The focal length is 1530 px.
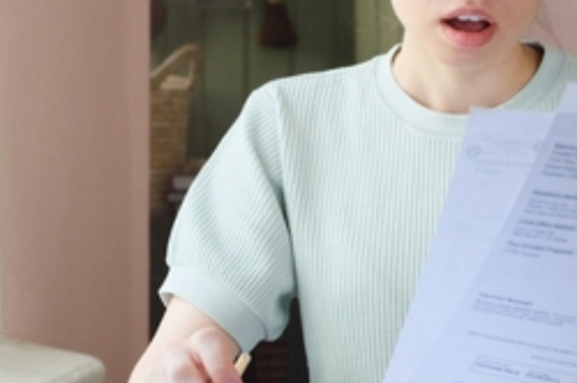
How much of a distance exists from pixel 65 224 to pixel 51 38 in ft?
0.88

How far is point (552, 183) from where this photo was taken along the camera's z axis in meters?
0.87

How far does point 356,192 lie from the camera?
1.50 metres

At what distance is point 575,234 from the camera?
89cm

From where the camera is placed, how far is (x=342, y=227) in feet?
4.88

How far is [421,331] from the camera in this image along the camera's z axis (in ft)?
3.14

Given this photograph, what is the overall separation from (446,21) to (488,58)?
7cm

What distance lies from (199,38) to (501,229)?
4.06 meters

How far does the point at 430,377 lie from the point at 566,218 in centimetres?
16

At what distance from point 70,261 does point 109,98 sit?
0.32 metres

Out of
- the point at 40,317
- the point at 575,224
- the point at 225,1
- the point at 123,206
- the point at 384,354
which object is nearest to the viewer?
the point at 575,224

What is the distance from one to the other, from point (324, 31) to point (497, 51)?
11.6 ft

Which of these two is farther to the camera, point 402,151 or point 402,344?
point 402,151

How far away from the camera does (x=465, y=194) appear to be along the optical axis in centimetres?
88

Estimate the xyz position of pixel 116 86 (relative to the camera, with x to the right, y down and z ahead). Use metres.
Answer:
(-0.27, -0.17, 2.47)

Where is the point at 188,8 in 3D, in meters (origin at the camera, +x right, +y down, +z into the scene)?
(-0.32, -0.58, 4.89)

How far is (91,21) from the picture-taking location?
231 centimetres

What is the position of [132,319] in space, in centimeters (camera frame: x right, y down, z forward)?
(-26, 21, 257)

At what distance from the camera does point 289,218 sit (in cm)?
150

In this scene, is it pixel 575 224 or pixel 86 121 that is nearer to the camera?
pixel 575 224

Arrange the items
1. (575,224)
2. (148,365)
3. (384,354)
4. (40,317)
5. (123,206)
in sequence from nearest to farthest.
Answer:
(575,224) → (148,365) → (384,354) → (40,317) → (123,206)

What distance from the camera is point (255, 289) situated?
1400mm
